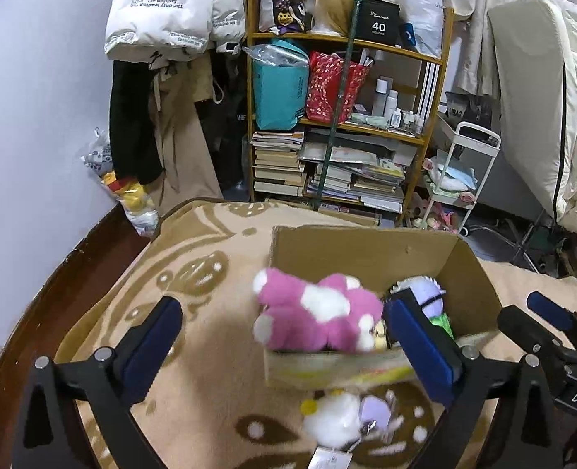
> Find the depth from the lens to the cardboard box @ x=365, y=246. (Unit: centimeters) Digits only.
28.8
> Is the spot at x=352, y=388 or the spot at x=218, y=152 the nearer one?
spot at x=352, y=388
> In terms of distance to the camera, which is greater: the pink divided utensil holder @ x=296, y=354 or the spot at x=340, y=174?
pink divided utensil holder not visible
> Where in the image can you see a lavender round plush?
x=429, y=294
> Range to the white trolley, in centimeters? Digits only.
77.9
